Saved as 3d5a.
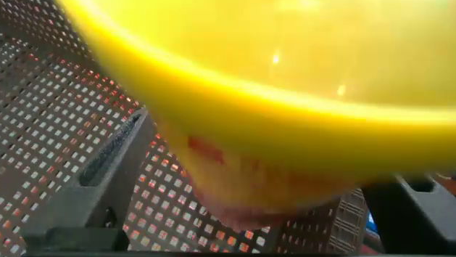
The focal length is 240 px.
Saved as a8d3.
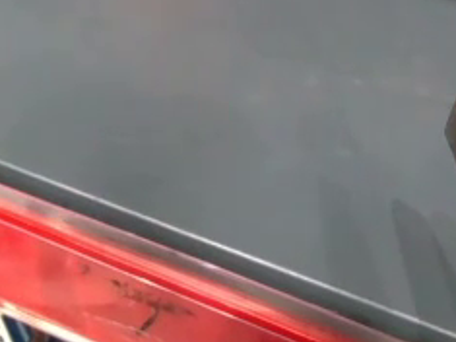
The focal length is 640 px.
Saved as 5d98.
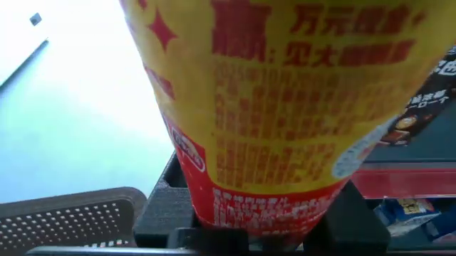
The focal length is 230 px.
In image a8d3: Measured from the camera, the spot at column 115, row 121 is 20.0 cm away.
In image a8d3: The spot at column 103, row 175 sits 18.6 cm from the camera.
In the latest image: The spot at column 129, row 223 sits 31.3 cm from the camera.
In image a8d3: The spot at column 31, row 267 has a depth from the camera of 19.2 cm.
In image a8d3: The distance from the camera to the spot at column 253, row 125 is 20.4 cm.
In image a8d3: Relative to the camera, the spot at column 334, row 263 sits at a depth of 17.7 cm.
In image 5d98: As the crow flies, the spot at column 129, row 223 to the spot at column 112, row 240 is 5.4 cm.
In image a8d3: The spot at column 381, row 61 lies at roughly 22.6 cm from the camera.
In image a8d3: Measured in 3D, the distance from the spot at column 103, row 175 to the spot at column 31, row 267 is 3.7 cm.
